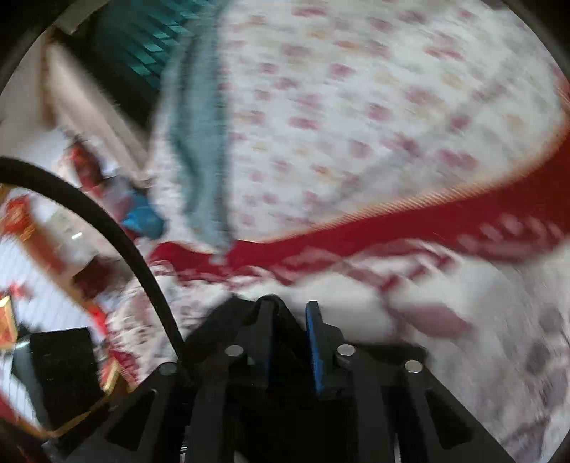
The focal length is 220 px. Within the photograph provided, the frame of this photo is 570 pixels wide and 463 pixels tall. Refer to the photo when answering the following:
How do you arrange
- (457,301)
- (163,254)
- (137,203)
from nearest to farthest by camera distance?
(457,301) → (163,254) → (137,203)

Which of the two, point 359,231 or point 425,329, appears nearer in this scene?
point 425,329

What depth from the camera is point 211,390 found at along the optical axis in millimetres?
61

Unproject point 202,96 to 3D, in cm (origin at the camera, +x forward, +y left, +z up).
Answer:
(38.3, 19.5, 35.8)

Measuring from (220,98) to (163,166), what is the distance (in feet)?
1.42

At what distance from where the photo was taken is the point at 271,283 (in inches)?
12.51

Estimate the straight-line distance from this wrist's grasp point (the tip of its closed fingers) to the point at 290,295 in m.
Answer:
0.14

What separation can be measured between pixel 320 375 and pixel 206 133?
0.54 metres

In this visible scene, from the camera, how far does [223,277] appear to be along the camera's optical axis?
1.473ft

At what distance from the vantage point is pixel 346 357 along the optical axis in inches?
3.02

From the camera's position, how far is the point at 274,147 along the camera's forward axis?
1.194 ft

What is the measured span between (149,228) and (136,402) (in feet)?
4.17

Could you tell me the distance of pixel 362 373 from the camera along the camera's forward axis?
6.7cm

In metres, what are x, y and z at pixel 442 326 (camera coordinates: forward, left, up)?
(0.123, -0.112, -0.053)

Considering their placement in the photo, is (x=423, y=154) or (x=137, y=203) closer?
(x=423, y=154)

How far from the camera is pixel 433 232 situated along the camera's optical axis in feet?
0.65

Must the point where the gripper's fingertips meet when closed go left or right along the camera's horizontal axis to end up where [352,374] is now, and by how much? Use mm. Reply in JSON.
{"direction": "right", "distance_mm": 22}

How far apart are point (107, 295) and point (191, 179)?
1392 mm

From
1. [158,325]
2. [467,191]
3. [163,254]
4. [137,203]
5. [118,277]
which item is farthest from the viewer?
[118,277]

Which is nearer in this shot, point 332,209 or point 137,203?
point 332,209

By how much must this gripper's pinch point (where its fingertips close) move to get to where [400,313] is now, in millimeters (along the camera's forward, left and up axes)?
(27, -90, -13)

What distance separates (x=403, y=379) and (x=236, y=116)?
0.49 m

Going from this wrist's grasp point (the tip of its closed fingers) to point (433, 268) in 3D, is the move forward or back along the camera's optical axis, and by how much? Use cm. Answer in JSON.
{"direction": "forward", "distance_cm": 3.5}

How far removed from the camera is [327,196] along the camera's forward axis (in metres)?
0.33

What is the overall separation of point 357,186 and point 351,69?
19.1cm

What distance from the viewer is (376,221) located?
276 mm

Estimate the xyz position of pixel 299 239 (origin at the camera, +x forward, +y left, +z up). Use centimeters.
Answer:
(37.2, -2.1, 2.1)
